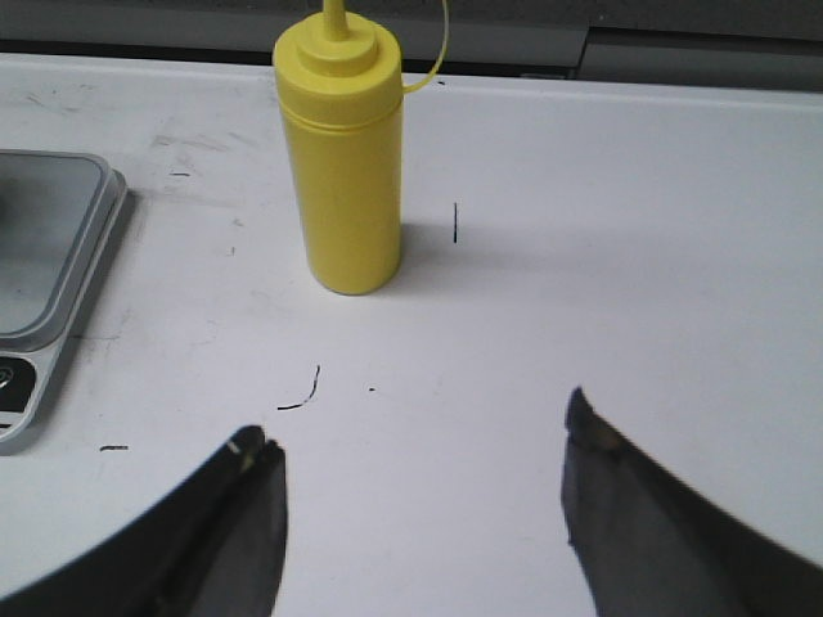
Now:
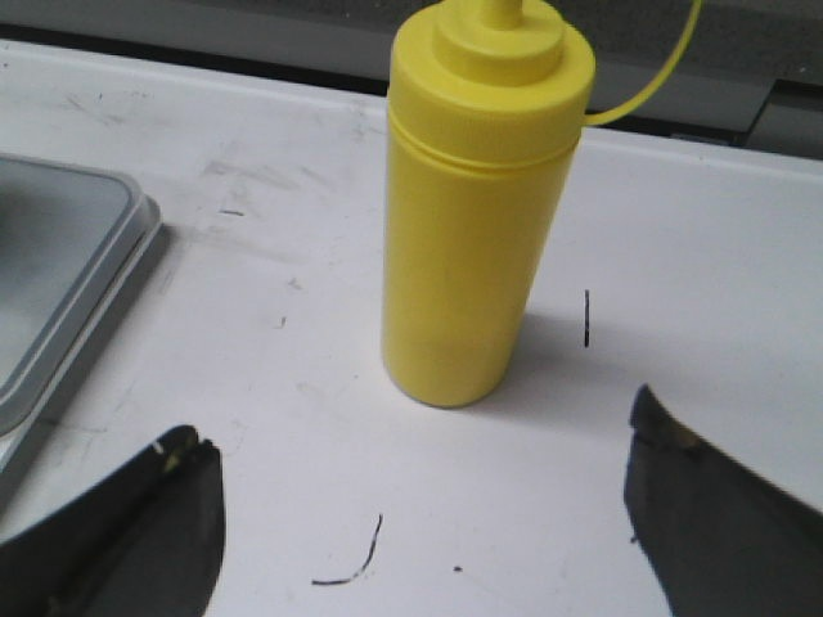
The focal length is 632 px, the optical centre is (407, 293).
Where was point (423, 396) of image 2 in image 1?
[340, 289]
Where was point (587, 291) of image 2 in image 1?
[455, 203]
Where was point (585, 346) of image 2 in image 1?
[454, 242]
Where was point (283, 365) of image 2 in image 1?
[238, 281]
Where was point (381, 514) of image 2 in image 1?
[318, 365]
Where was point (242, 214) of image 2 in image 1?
[188, 174]
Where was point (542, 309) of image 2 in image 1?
[423, 220]
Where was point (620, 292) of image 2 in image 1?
[479, 201]
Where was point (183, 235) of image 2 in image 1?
[145, 196]
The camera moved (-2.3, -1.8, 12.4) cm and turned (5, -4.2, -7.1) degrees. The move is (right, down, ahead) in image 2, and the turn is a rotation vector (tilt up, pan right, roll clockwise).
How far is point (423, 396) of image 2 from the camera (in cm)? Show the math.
In image 1: (340, 289)
Lens distortion: small
With the camera's turn undone = (340, 289) rotated by (-5, 4.2, 7.1) degrees = (384, 339)
Shift in y = 339 - 396 = -57 px
Pixels from centre = 339 - 293 = 46 px
Depth = (focal length * move down - pixels from centre * move ahead) / shift = (632 * (-1.8) - 46 * 12.4) / (-57) = (-1137.6 - 570.4) / (-57) = -1708 / (-57) = 30.0 cm
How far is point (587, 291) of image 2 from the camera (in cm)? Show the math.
In image 1: (455, 203)
Lens distortion: small
With the camera's turn undone = (455, 203) rotated by (-5, 4.2, 7.1) degrees = (509, 268)
Shift in x = 509 - 587 = -78 px
Pixels from centre = 509 - 407 = 102 px
Depth = (focal length * move right - pixels from centre * move ahead) / shift = (632 * (-2.3) - 102 * 12.4) / (-78) = (-1453.6 - 1264.8) / (-78) = -2718.4 / (-78) = 34.9 cm
